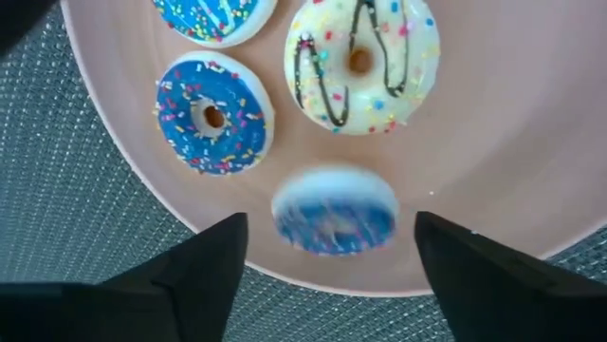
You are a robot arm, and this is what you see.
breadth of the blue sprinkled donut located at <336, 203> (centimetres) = 3.4
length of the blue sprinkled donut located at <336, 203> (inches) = 2.0
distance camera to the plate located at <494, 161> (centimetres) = 11.3
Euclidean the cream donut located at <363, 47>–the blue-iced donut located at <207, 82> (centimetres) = 5.5
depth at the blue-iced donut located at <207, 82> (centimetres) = 10.8
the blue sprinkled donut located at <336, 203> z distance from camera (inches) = 4.4
